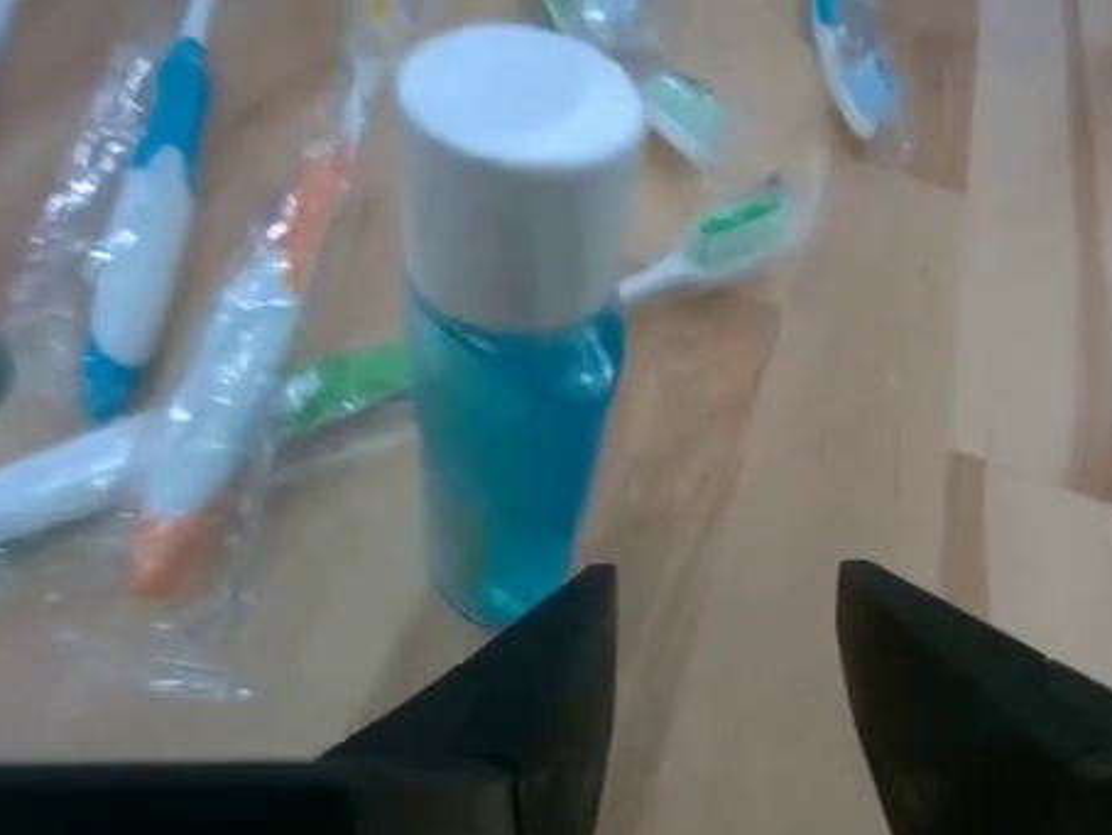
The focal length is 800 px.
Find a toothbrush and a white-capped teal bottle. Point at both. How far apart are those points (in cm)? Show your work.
Toothbrush: at (150, 221), depth ≈ 16.3 cm
White-capped teal bottle: at (520, 108), depth ≈ 6.8 cm
Offset in the image plane ≈ 9.6 cm
Depth offset = 16.3 - 6.8 = 9.5 cm
Straight-line distance = √(offset in the image plane² + depth offset²) = √(9.6² + 9.5²) = 13.5 cm
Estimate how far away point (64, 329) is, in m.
0.151
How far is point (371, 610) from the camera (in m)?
0.131
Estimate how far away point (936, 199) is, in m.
0.230
